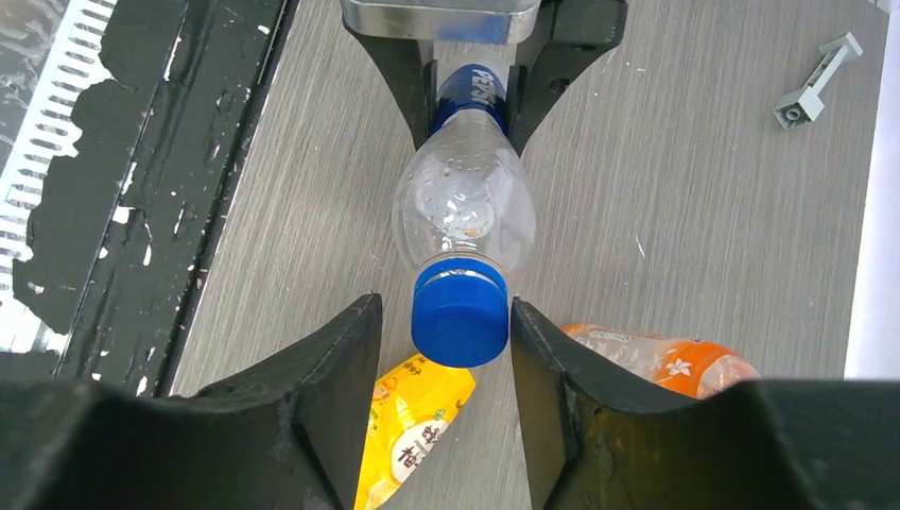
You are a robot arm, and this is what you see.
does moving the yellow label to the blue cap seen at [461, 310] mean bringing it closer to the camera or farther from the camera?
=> Closer
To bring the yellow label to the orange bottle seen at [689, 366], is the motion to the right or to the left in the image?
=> Right
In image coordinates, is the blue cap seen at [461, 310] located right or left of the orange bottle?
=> Left
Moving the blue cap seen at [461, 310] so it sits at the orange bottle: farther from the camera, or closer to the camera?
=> Farther
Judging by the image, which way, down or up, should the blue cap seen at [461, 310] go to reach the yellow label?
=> Down
